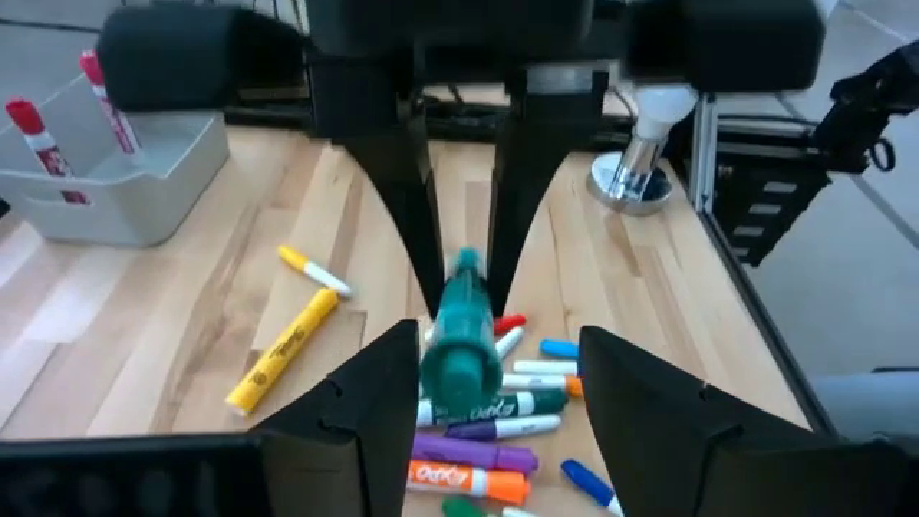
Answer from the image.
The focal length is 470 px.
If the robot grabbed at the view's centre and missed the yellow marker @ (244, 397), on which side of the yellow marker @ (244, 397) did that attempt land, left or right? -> right
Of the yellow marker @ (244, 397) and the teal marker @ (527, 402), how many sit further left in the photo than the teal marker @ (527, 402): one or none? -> one
